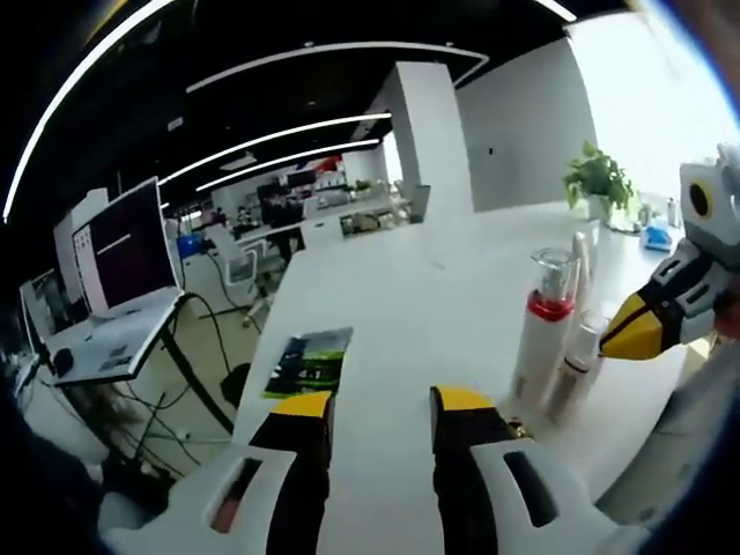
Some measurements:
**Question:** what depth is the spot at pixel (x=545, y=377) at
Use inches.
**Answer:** 6.9 in or so.

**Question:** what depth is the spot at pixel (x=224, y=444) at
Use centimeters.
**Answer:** Roughly 87.0 cm.

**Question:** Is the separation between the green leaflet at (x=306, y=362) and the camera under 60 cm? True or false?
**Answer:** True

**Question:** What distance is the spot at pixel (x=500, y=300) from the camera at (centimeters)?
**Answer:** 41.4 cm from the camera.

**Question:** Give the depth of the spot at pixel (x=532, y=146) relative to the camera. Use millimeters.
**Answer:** Its depth is about 2151 mm.

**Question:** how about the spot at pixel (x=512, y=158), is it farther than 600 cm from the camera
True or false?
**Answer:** False

